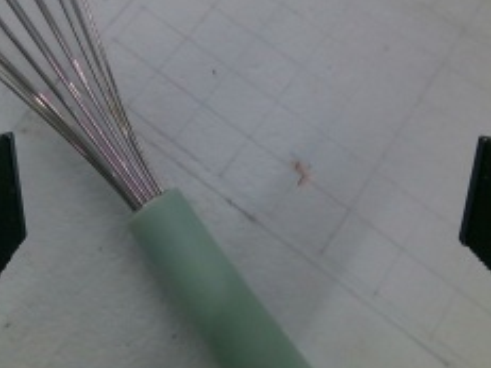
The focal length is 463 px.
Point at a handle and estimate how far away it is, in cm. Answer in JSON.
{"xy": [213, 299], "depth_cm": 14.7}
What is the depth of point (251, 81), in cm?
19.5
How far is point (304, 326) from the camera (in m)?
0.17
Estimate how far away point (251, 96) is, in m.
0.19
